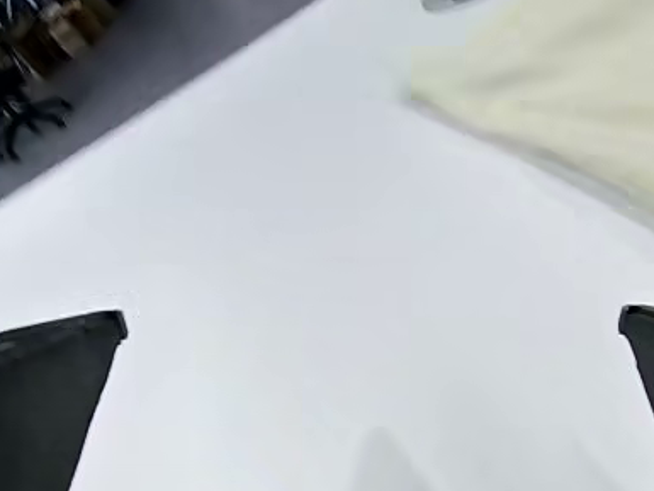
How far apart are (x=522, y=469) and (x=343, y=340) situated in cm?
9.6

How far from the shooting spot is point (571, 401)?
5.58 inches

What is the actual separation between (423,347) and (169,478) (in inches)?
4.50

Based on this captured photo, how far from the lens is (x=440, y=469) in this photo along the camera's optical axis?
14.9 cm

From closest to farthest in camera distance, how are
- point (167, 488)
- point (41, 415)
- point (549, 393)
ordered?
point (41, 415), point (549, 393), point (167, 488)

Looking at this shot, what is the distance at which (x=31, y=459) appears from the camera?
79mm

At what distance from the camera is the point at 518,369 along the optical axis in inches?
6.29

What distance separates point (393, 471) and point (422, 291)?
79 millimetres

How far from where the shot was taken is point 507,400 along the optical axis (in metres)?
0.154

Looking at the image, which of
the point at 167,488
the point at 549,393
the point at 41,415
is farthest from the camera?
the point at 167,488

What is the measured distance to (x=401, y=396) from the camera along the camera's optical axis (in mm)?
178

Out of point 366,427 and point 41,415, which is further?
point 366,427

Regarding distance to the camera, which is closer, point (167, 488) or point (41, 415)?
point (41, 415)

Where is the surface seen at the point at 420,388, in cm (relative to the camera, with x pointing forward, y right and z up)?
(17.6, 3.3, -5.1)

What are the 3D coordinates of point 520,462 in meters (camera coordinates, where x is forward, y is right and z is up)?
(0.137, 0.056, -0.063)

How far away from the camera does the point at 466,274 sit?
0.677 feet

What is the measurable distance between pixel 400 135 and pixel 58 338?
9.75 inches

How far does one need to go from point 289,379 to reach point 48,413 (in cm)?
13.7

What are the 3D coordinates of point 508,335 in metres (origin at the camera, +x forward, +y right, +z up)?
(0.172, 0.064, -0.031)

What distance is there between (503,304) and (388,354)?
49mm

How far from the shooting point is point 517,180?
0.232m

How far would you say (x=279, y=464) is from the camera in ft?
0.605
